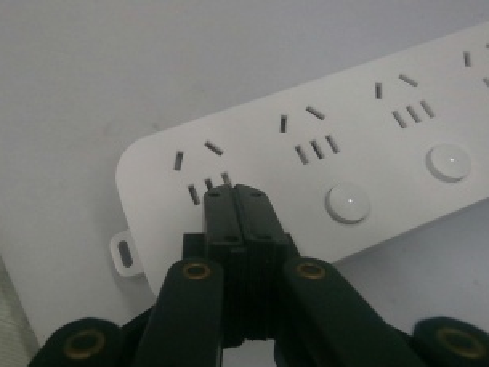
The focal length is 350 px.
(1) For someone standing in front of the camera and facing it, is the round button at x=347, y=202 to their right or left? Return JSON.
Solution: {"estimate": "left"}
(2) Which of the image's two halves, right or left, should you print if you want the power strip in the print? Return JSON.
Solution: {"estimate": "right"}
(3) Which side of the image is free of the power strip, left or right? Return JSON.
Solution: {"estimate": "left"}
